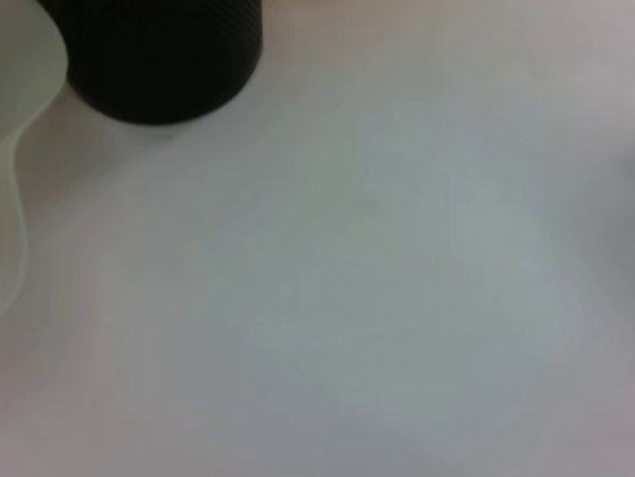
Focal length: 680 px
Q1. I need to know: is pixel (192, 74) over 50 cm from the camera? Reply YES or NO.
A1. NO

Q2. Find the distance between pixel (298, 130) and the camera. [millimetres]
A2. About 257 mm

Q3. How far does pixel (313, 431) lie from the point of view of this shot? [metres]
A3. About 0.217 m

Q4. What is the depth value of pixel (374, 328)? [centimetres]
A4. About 23.0 cm

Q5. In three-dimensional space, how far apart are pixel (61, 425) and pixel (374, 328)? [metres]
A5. About 0.104 m

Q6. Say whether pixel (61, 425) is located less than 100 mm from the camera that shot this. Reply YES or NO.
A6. NO

